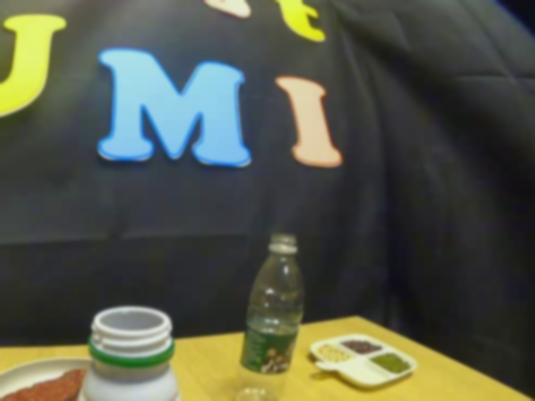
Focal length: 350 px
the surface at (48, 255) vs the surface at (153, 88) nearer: The surface at (48, 255)
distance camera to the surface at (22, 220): 46 cm
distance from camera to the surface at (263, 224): 78 cm
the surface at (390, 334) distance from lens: 65 cm
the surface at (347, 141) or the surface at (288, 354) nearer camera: The surface at (288, 354)
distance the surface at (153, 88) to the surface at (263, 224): 39 cm
